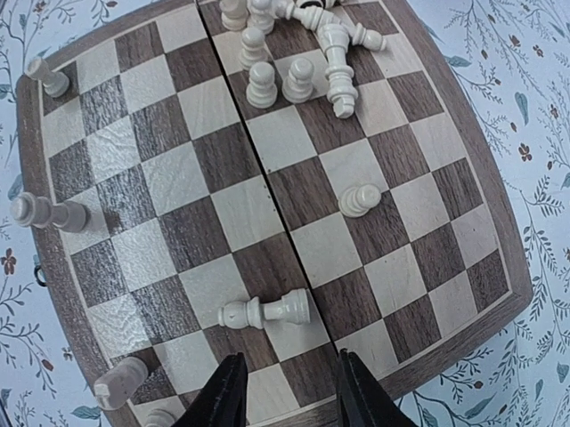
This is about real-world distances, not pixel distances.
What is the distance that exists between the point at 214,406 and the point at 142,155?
12.8cm

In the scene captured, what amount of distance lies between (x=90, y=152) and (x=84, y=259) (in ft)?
0.195

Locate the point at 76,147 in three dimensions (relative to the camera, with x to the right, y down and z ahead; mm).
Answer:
(-122, -37, 144)

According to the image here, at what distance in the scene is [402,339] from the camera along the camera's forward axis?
0.147m

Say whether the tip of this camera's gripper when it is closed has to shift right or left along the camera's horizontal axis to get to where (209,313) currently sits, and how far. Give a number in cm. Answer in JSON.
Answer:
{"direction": "left", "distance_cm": 3.9}

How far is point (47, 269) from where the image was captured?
0.447ft

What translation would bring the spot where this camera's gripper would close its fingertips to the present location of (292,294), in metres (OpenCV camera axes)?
(0.001, -0.014, 0.043)

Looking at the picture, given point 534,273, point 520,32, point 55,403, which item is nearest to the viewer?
point 55,403

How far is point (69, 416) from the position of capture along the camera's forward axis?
0.483 feet

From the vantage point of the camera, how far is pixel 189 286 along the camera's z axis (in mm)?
142

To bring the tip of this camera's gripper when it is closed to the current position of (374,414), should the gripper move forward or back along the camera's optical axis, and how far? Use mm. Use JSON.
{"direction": "back", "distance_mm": 35}

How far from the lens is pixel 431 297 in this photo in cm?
15.1

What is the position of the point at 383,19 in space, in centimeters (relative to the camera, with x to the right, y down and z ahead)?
(6.5, -12.9, 16.9)

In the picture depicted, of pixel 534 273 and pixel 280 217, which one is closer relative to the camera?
pixel 280 217

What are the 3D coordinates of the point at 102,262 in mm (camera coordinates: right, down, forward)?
(-98, 27, 140)

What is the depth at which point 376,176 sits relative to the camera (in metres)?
0.155

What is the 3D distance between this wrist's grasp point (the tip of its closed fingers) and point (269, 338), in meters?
0.051

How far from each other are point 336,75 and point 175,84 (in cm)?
8.8

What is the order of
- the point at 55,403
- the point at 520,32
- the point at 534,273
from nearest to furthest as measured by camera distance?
the point at 55,403, the point at 534,273, the point at 520,32

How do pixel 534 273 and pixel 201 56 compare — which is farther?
pixel 534 273

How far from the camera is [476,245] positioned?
0.514 ft

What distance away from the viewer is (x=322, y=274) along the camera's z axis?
5.80 inches

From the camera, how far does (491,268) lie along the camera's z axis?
15.6 centimetres

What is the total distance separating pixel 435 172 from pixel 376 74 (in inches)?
2.65

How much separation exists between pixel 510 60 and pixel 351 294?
0.262 metres

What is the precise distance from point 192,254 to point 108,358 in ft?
0.263
